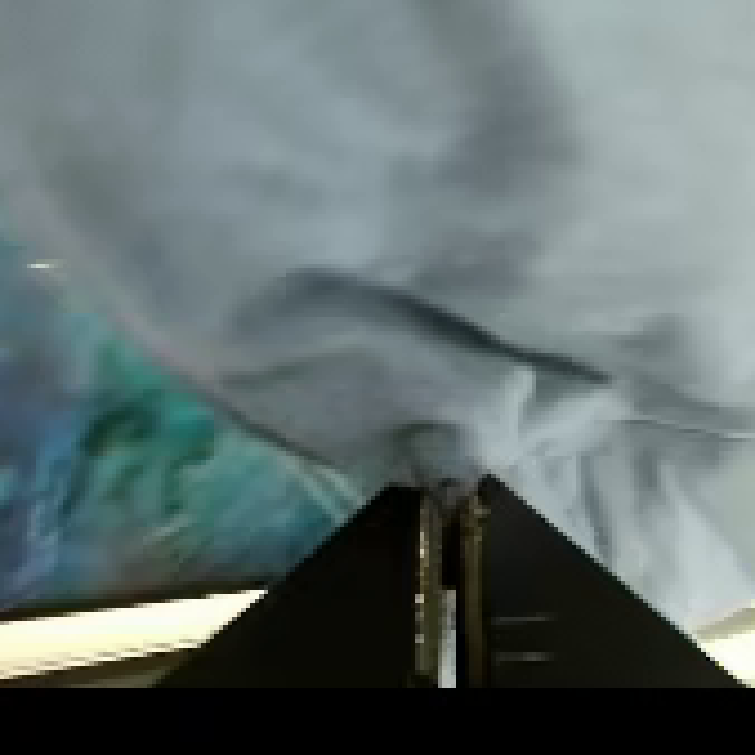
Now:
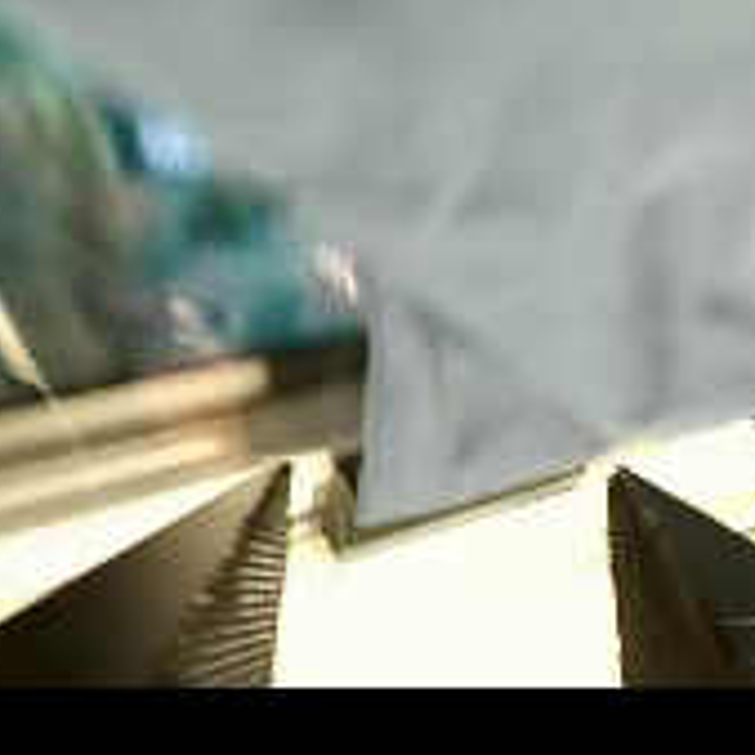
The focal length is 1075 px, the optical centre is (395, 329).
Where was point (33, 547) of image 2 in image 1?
out of view
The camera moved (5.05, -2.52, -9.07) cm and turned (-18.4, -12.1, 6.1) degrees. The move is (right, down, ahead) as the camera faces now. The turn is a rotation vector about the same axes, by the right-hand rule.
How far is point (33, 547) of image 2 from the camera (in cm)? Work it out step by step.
Match in image 1: out of view, so can't triangulate
Depth ≈ 29.5 cm
